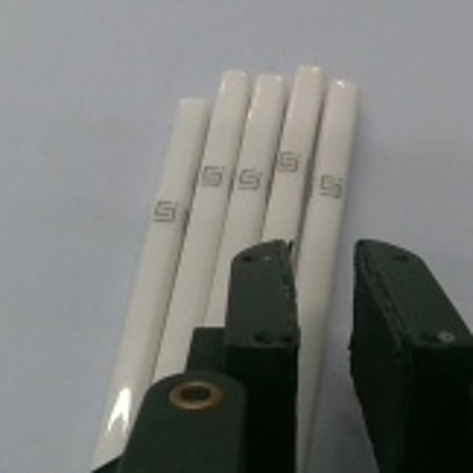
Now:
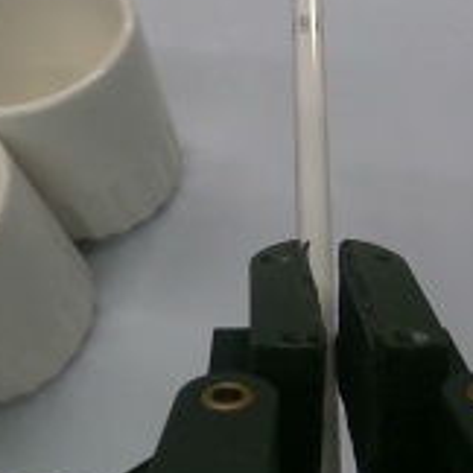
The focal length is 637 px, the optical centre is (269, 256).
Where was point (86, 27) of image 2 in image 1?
out of view
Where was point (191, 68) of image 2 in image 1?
out of view
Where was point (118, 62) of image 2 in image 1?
out of view
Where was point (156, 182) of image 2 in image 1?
out of view
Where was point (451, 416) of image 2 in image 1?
on the gripper
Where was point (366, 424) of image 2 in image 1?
on the gripper
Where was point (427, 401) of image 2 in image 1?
on the gripper
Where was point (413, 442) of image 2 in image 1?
on the gripper
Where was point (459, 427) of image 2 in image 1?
on the gripper
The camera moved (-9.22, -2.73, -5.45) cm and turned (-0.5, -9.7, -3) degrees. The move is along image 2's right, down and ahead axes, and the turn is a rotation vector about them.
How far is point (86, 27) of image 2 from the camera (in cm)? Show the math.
In image 1: out of view, so can't triangulate
Depth ≈ 21.0 cm
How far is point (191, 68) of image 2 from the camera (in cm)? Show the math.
In image 1: out of view, so can't triangulate
Depth ≈ 27.1 cm
